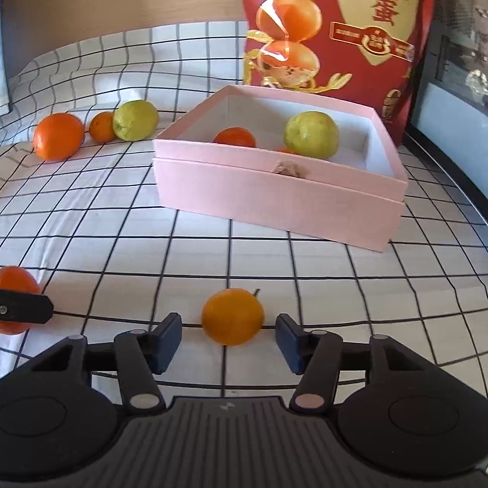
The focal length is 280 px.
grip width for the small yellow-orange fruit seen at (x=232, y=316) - 35 millimetres
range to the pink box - 209 millimetres
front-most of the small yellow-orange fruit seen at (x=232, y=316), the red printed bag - The small yellow-orange fruit
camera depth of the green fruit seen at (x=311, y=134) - 272 millimetres
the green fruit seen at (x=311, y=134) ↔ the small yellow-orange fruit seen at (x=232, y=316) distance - 221 millimetres
